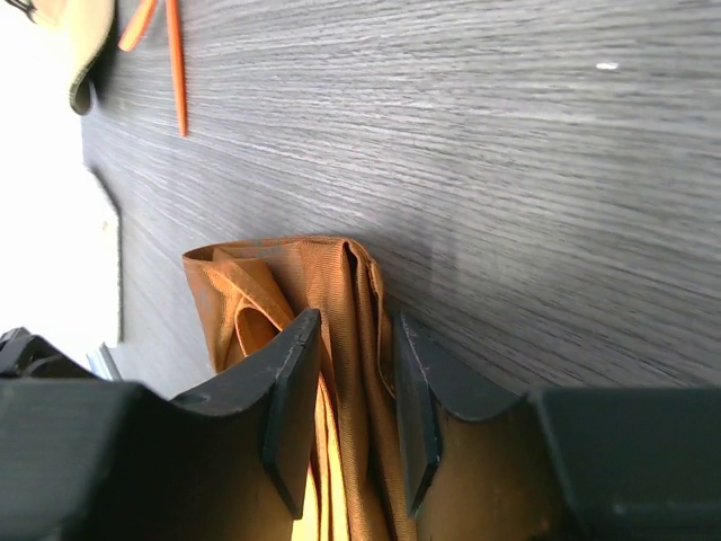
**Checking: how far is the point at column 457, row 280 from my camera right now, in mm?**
133 millimetres

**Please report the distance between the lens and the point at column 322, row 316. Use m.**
0.163 metres

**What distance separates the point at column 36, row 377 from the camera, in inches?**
6.7 inches

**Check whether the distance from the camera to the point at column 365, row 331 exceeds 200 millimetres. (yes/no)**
no

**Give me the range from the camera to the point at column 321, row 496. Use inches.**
7.1 inches

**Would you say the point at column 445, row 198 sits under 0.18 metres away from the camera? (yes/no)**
yes

